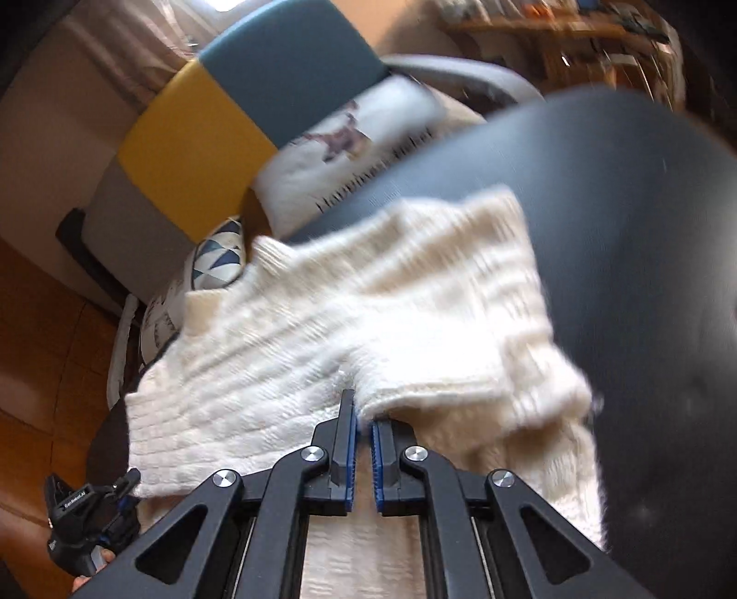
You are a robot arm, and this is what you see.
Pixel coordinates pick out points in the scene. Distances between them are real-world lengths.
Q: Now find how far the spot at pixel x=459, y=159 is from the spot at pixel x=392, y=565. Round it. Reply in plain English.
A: That's roughly 31 centimeters.
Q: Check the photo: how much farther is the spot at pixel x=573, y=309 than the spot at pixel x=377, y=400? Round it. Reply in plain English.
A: It's 2 centimeters deeper.
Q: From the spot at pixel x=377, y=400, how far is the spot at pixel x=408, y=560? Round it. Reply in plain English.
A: Best guess: 9 centimeters.
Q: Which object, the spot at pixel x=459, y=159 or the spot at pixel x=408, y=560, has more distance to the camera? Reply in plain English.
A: It's the spot at pixel x=459, y=159.
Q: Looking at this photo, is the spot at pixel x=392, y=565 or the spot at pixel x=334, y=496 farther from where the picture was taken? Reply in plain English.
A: The spot at pixel x=392, y=565, by depth.
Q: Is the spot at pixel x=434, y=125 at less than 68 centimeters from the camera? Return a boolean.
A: true
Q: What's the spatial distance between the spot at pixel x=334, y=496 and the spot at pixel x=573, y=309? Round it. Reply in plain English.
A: 15 centimeters
